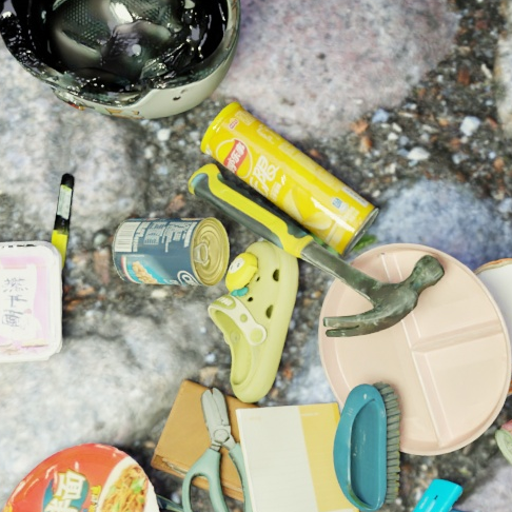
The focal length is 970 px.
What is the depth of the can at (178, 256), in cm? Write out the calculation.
Edges: (112, 251), (229, 251)
Actual span across the line of sight: about 13.1 cm
Span in the image = 229 - 112 = 117 px
Distance from the camera = focal length * actual span / span in the image = 970 * 13.1 / 117 = 108.6 cm
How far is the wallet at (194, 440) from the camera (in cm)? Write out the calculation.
Edges: (150, 461), (242, 497)
Actual span across the line of sight: about 11.0 cm
Span in the image = sqrt((242 - 150)^2 + (497 - 461)^2) = 99 px
Distance from the camera = focal length * actual span / span in the image = 970 * 11.0 / 99 = 107.8 cm
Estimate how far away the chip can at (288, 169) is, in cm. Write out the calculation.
Edges: (212, 120), (363, 233)
Actual span across the line of sight: about 22.0 cm
Span in the image = sqrt((363 - 212)^2 + (233 - 120)^2) = 189 px
Distance from the camera = focal length * actual span / span in the image = 970 * 22.0 / 189 = 112.9 cm
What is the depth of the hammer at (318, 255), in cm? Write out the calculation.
Edges: (188, 179), (436, 282)
Actual span across the line of sight: about 28.8 cm
Span in the image = sqrt((436 - 188)^2 + (282 - 179)^2) = 269 px
Distance from the camera = focal length * actual span / span in the image = 970 * 28.8 / 269 = 103.9 cm
